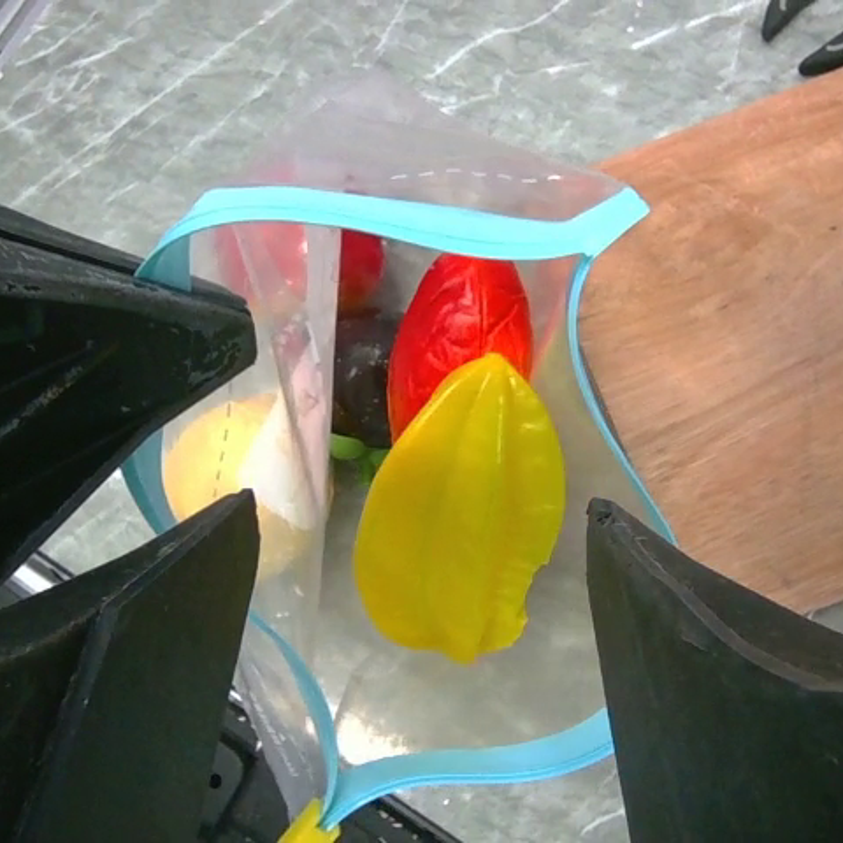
Prompt: Can the camera see the board right now? Format: JSON
Response: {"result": true}

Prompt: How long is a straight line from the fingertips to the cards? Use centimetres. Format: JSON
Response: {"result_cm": null}

